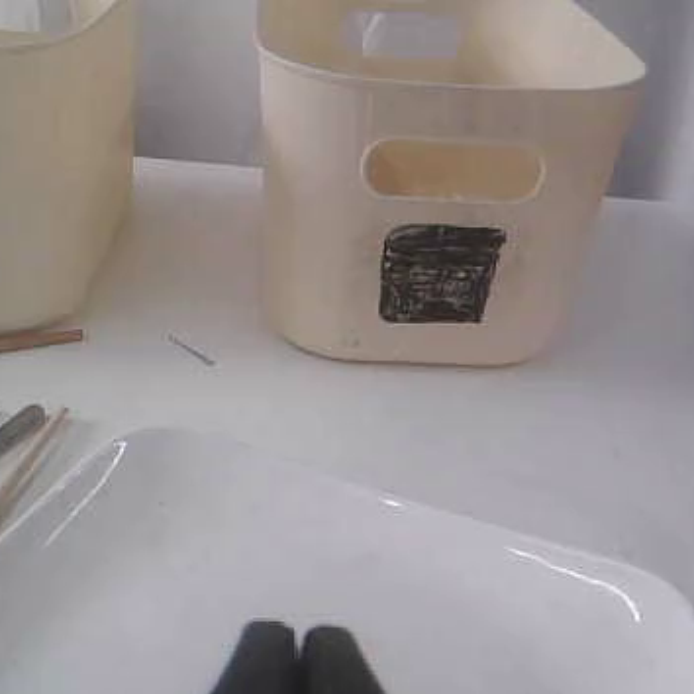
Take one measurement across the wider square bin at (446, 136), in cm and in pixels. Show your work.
True size ~ 16.2 cm
Edges: (265, 182), (606, 182)
Size in pixels = 606 - 265 = 341 px
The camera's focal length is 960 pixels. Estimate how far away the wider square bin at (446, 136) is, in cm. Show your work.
Distance from the camera = focal length * true size / size in pixels = 960 * 16.2 / 341 = 45.6 cm
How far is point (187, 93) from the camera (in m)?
0.769
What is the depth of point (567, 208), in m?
0.453
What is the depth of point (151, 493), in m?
0.404
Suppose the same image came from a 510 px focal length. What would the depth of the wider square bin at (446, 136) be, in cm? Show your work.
Distance from the camera = focal length * true size / size in pixels = 510 * 16.2 / 341 = 24.2 cm
